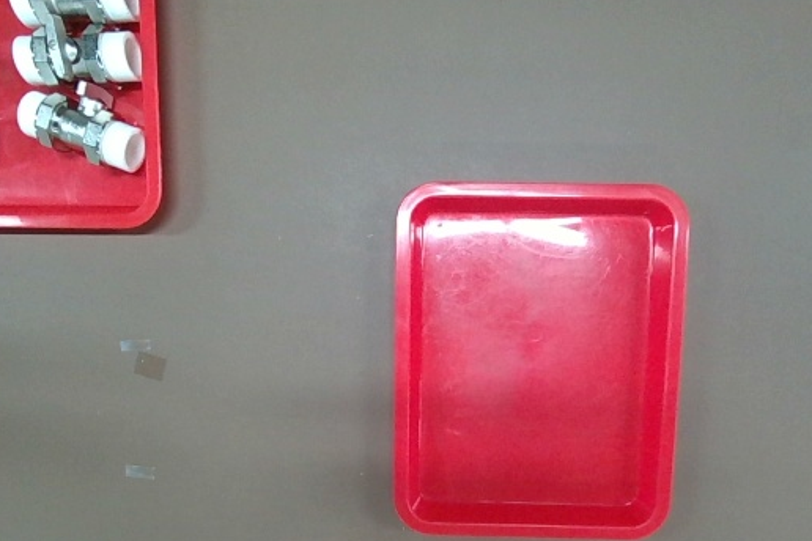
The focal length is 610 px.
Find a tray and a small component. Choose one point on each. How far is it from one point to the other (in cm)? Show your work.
Tray: pixel (540, 293), depth ≈ 58.1 cm
Small component: pixel (85, 125), depth ≈ 53.5 cm
Difference in the image plane ≈ 43.6 cm
Depth difference = 58.1 − 53.5 = 4.6 cm
Total distance = √(difference in the image plane² + depth difference²) = √(43.6² + 4.6²) = 43.8 cm
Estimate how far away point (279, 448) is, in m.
0.61
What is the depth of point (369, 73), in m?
0.56
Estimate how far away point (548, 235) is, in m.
0.57
